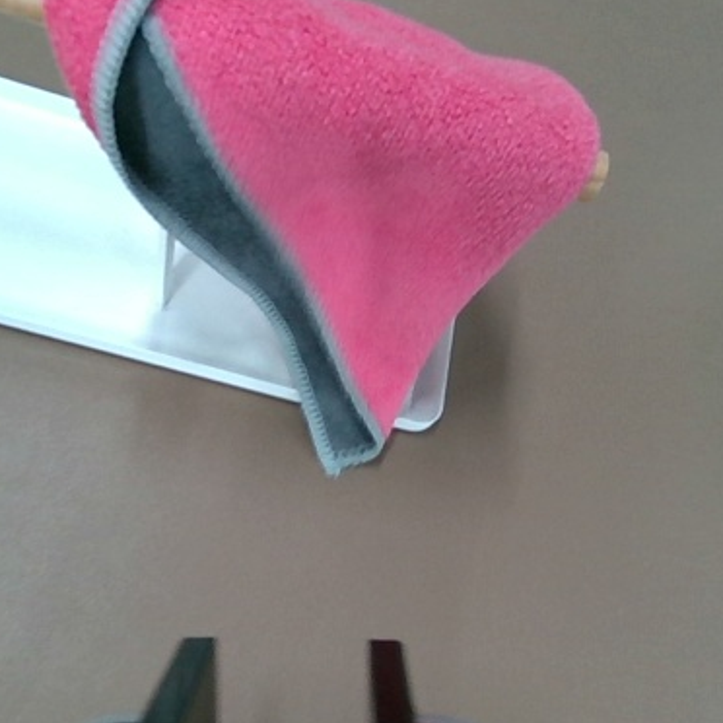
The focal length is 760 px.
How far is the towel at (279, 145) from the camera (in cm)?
20.9
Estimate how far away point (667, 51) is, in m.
0.437
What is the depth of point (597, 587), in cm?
30.2
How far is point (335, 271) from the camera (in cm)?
22.2
